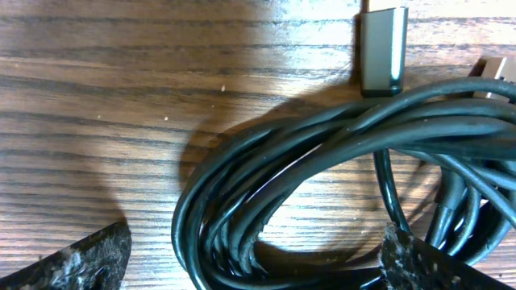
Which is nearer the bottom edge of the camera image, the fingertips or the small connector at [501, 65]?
The fingertips.
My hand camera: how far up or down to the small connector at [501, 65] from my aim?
Up: 5.9 centimetres.
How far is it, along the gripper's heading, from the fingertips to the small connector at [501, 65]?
About 1.1 centimetres.
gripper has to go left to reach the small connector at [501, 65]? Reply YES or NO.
NO.
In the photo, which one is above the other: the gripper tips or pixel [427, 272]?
The gripper tips.
